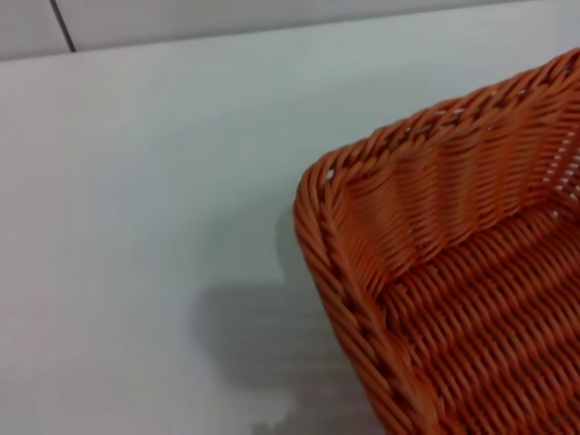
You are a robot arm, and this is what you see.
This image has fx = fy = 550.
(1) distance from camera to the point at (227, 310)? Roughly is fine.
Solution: The camera is 287 mm from the point at (227, 310).
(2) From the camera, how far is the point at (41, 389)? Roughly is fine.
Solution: 265 mm from the camera.
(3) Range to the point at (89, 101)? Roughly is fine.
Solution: 363 mm from the camera.
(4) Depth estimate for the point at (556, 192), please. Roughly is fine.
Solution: I'd say 307 mm.
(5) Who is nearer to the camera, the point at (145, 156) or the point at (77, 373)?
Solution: The point at (77, 373).
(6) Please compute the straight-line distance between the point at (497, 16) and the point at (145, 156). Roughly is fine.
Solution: I'd say 276 mm.
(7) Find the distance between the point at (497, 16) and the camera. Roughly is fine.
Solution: Roughly 411 mm.
